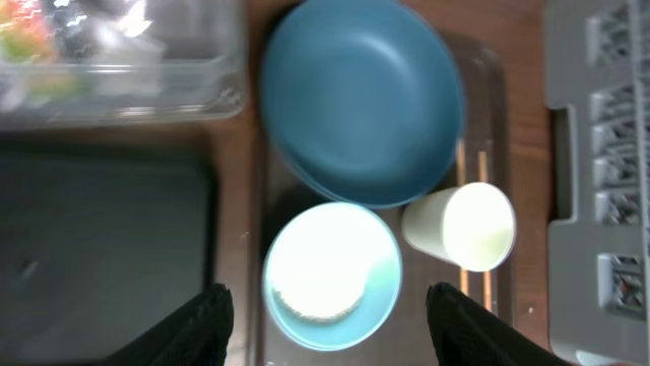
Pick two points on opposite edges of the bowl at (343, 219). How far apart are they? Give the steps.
Real size ≈ 12.1 cm
Opposite edges: (280, 329), (384, 224)
Size in the image = sqrt((384 - 280)^2 + (329 - 224)^2) = 148 px
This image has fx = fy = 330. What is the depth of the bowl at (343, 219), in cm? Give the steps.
Depth = focal length * real size / size in the image = 330 * 12.1 / 148 = 27.0 cm
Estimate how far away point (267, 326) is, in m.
0.30
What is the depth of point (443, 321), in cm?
7.8
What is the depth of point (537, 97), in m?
0.44
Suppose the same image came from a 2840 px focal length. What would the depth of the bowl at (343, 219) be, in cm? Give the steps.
Depth = focal length * real size / size in the image = 2840 * 12.1 / 148 = 232.2 cm
